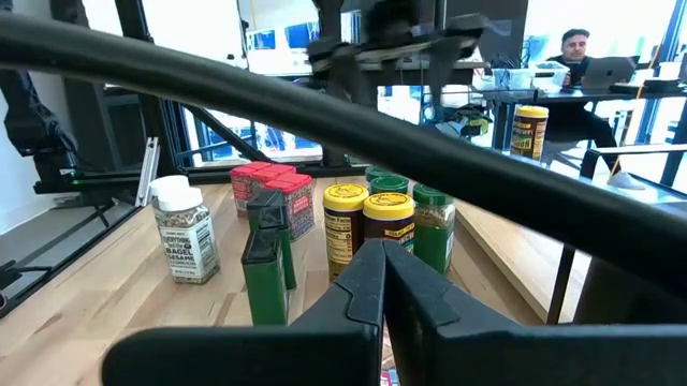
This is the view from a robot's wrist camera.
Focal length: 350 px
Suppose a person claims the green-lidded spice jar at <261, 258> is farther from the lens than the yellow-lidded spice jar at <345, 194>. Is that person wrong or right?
wrong

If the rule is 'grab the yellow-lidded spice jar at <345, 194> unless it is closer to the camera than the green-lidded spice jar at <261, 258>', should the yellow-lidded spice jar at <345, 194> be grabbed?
yes

